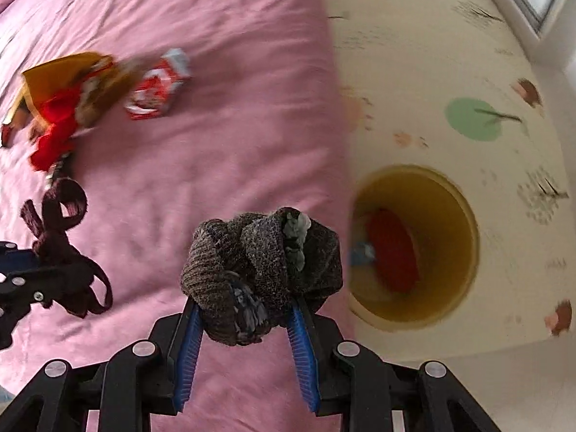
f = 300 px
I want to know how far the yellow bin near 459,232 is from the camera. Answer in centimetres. About 45.9 centimetres from the camera.
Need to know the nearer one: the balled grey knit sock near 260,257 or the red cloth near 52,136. The nearer one is the balled grey knit sock.
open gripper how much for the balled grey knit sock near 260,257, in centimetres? About 6.3 centimetres across.
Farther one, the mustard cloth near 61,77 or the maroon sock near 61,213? The mustard cloth is farther.
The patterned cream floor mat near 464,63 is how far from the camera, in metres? I'd estimate 0.699 metres.
